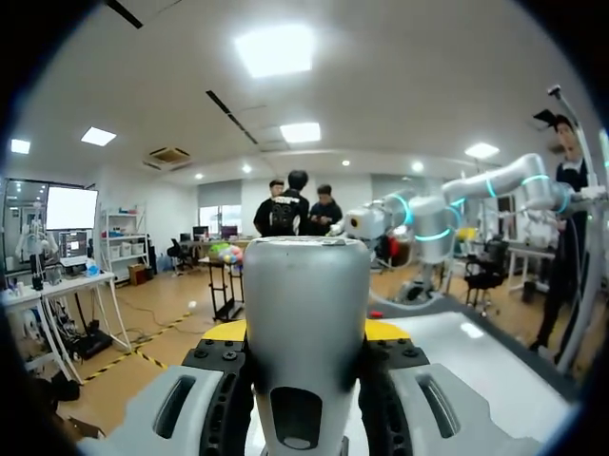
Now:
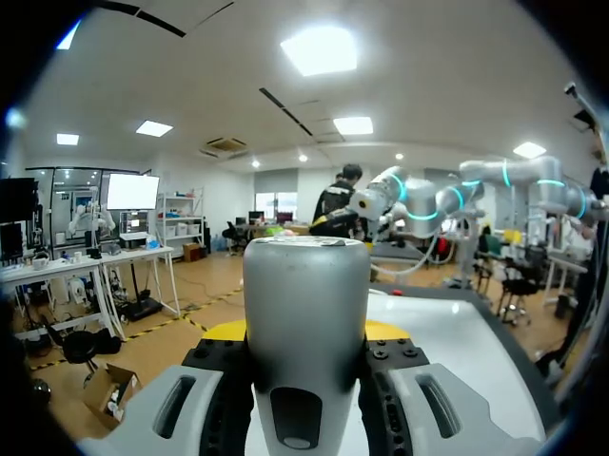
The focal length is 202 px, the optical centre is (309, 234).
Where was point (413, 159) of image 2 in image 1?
[360, 165]
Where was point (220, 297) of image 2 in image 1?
[170, 325]
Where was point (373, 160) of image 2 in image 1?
[318, 167]
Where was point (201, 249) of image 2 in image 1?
[146, 270]
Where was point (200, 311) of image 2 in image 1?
[151, 342]
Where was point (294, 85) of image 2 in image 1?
[242, 88]
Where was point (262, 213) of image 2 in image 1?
[206, 228]
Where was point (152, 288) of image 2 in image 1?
[100, 319]
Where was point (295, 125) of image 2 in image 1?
[240, 133]
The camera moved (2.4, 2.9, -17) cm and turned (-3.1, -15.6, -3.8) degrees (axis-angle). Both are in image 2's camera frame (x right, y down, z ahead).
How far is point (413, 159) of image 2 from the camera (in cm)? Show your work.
In image 1: (360, 165)
Lens distortion: too large to triangulate
Estimated depth: about 405.7 cm
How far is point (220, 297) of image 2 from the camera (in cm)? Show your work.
In image 1: (170, 325)
Lens distortion: too large to triangulate
Estimated depth: about 231.0 cm
